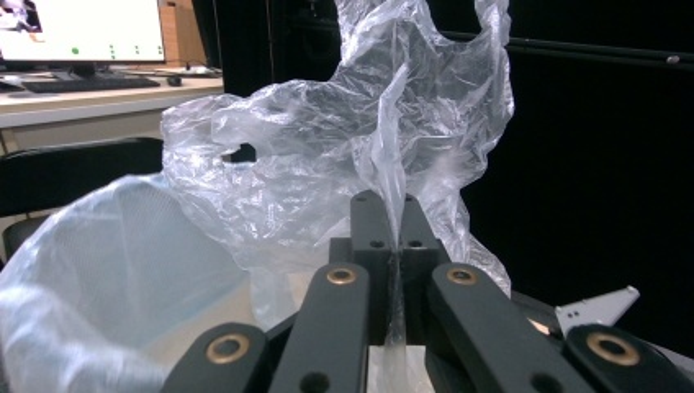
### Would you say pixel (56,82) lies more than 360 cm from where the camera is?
No

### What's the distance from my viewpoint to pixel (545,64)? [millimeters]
Approximately 886 mm

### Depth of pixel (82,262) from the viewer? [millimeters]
Approximately 236 mm

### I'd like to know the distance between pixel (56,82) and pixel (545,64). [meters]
Approximately 1.811 m

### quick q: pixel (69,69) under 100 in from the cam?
Yes

